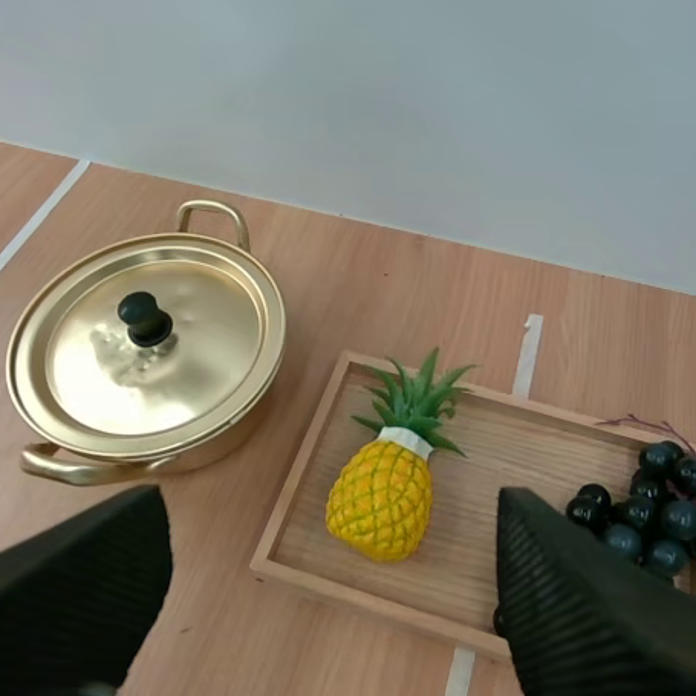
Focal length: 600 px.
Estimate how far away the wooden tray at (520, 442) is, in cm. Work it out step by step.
True size ~ 15.7 cm
Opposite edges: (413, 627), (494, 392)
Size in pixels = sqrt((494 - 413)**2 + (627 - 392)**2) = 249 px
Depth = focal length * true size / size in pixels = 600 * 15.7 / 249 = 37.8 cm
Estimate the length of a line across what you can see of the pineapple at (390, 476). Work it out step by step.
True size ~ 11.1 cm
Opposite edges: (359, 549), (432, 379)
Size in pixels = sqrt((432 - 359)**2 + (549 - 379)**2) = 185 px
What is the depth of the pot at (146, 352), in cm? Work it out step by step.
True size ~ 16.5 cm
Opposite edges: (24, 420), (279, 292)
Size in pixels = sqrt((279 - 24)**2 + (420 - 292)**2) = 285 px
Depth = focal length * true size / size in pixels = 600 * 16.5 / 285 = 34.7 cm
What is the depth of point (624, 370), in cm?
44.0
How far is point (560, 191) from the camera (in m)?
0.44
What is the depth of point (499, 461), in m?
0.39
